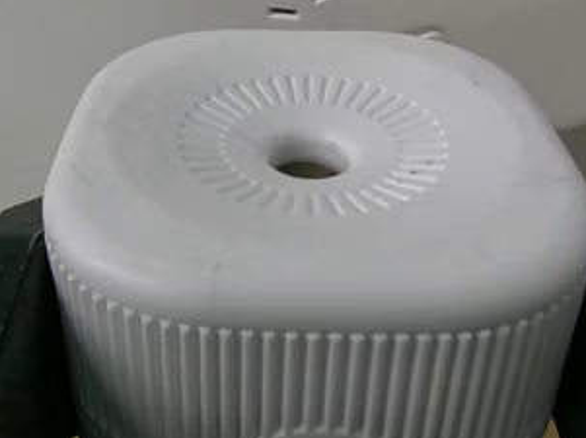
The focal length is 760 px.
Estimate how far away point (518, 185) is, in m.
0.075
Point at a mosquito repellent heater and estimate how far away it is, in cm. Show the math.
Location: (320, 240)
Edge pixels: (63, 305), (579, 305)
Size in pixels = 579 − 63 = 516 px
Real size ≈ 4.8 cm
Depth = focal length × real size / size in pixels = 760 × 4.8 / 516 = 7.1 cm
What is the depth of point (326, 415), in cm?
6.7
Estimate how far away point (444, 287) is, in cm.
6.4
